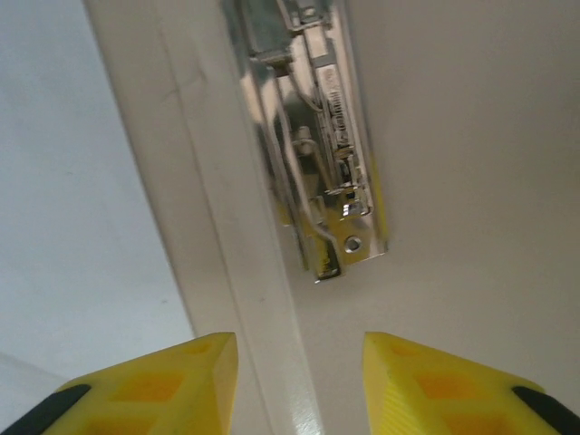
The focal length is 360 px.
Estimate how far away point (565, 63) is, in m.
0.11
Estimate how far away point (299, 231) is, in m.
0.12
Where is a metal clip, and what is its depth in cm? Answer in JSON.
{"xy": [296, 70], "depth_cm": 10.7}
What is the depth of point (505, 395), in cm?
6.0
